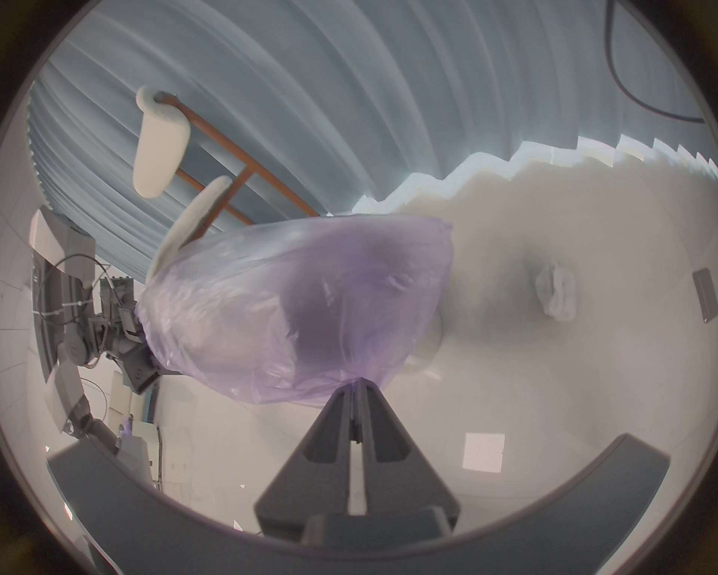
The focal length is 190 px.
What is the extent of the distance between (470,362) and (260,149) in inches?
30.56

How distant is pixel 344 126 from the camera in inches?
16.58

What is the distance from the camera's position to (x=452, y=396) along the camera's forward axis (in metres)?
0.296

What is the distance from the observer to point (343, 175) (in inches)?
24.53

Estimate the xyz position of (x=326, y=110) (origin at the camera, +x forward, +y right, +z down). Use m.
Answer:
(0.376, -0.077, -0.441)

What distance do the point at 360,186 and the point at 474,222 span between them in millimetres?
406

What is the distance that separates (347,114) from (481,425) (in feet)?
2.389

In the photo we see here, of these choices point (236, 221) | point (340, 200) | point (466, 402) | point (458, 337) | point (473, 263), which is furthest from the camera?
point (236, 221)

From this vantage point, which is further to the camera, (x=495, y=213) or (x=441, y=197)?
(x=441, y=197)

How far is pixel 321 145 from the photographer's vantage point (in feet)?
1.745

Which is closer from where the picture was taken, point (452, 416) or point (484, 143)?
point (452, 416)

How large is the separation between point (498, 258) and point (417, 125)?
371 mm

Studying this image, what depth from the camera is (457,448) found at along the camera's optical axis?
24.4 cm

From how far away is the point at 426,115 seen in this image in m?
0.357

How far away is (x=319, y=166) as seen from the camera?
565mm

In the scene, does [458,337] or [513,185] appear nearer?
[458,337]

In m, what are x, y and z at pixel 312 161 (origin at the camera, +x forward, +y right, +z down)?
(0.544, -0.144, -0.402)

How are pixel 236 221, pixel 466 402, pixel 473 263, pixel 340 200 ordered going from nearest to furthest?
pixel 466 402 < pixel 473 263 < pixel 340 200 < pixel 236 221

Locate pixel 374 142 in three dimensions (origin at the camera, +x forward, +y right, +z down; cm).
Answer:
(48.0, 4.8, -41.8)

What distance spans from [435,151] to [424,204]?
164 mm

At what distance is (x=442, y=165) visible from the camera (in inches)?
18.41

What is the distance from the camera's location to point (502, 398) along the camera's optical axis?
247 mm

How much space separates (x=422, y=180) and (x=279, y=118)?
0.495m
